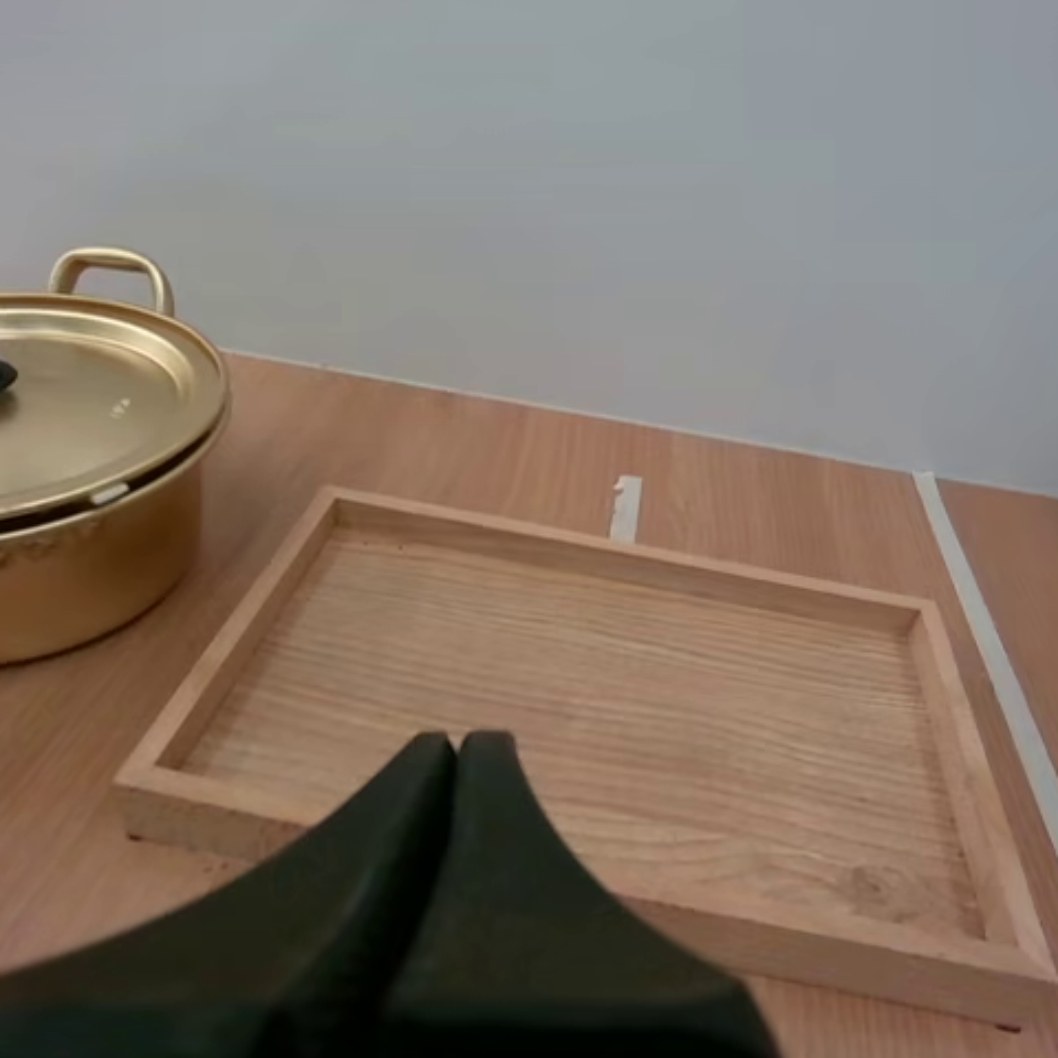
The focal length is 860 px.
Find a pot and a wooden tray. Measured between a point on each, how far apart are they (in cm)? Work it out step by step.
Pot: pixel (31, 430), depth ≈ 28.2 cm
Wooden tray: pixel (752, 748), depth ≈ 29.6 cm
Difference across the image ≈ 26.6 cm
Depth difference = 29.6 − 28.2 = 1.4 cm
Distance = √(difference across the image² + depth difference²) = √(26.6² + 1.4²) = 26.6 cm
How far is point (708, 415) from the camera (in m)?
0.486
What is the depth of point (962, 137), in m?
0.387
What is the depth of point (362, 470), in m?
0.422
